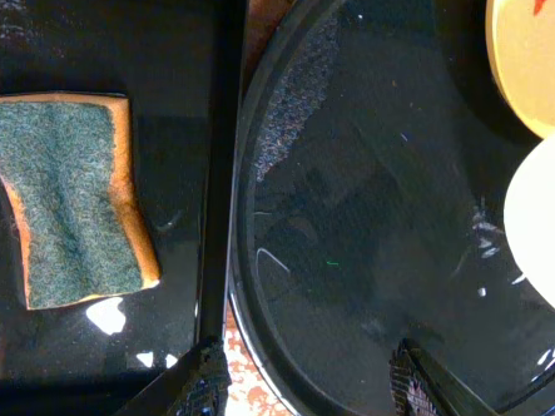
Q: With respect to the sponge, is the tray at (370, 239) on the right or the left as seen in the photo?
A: right
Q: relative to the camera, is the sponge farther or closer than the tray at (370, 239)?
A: closer
